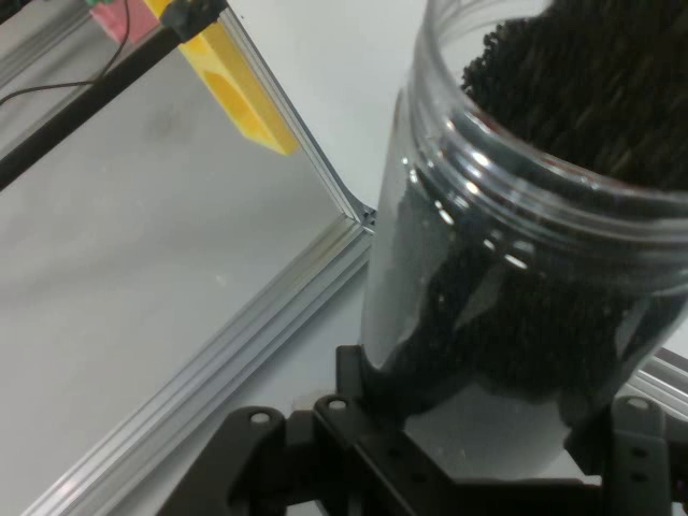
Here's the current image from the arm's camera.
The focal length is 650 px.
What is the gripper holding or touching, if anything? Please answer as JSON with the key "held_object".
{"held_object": "clear jar"}
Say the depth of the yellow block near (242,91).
844 mm
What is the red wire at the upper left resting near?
The wire is black, not red; it is near a dark bar.
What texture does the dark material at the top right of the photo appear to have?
Grainy and rough
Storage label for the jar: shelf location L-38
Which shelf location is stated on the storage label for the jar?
The stated shelf location is L-38.
